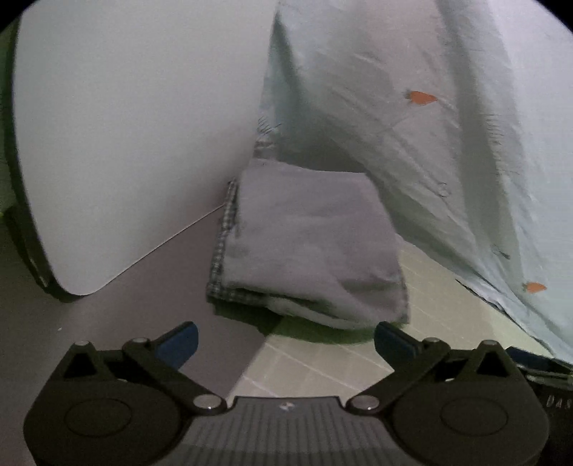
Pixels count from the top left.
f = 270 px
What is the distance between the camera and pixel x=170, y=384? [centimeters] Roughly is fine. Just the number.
7
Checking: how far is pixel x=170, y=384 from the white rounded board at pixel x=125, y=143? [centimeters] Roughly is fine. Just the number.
25
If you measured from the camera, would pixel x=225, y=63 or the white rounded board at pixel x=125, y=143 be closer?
white rounded board at pixel x=125, y=143
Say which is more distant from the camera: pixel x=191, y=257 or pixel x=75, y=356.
pixel x=191, y=257
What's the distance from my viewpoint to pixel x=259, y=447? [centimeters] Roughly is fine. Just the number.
5
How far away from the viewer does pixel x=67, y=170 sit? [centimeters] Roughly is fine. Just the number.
17
